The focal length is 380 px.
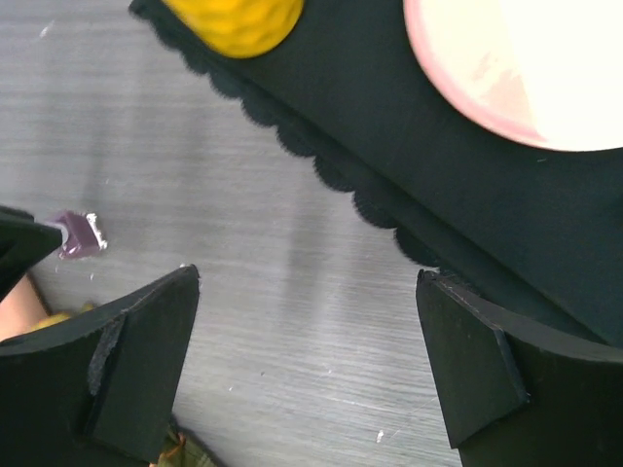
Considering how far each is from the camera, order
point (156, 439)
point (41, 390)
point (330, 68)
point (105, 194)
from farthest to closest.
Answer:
point (105, 194), point (330, 68), point (156, 439), point (41, 390)

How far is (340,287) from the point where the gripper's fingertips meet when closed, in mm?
119

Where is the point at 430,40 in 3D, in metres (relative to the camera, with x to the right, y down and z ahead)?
(0.076, -0.124, 0.244)

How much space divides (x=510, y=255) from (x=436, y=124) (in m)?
0.095

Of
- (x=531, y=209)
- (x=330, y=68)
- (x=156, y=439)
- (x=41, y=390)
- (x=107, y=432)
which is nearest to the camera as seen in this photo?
(x=41, y=390)

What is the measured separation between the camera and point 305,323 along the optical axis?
269 mm

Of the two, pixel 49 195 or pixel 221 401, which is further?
pixel 49 195

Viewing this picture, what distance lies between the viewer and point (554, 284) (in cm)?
22.9

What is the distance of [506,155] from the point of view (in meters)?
0.238

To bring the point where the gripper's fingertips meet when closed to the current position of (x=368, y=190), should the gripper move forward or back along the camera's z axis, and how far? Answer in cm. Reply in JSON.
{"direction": "forward", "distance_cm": 10.7}

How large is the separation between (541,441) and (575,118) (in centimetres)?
22.0

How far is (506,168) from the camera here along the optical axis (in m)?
0.237

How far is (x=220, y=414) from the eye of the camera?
0.279 m

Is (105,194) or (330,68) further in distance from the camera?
(105,194)

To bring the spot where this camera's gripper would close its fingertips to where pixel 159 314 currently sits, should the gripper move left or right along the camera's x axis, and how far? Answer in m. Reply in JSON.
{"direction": "left", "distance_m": 0.042}

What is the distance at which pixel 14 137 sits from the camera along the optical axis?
324 mm

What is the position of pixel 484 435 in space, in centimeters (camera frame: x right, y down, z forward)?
(4.1, 4.8, 9.0)

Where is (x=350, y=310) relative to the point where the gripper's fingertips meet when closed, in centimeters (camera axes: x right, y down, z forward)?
(2.9, 3.6, 11.4)

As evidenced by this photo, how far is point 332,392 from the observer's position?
0.264 metres

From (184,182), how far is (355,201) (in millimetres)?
132

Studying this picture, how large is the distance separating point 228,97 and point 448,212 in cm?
18.0

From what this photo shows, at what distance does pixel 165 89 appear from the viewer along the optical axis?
0.297 metres

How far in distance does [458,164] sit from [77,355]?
0.229 metres

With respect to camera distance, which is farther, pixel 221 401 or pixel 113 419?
pixel 221 401

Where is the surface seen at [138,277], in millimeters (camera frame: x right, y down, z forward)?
(-136, 35, 296)

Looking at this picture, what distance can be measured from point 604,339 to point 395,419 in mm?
136

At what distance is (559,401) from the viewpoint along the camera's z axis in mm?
64
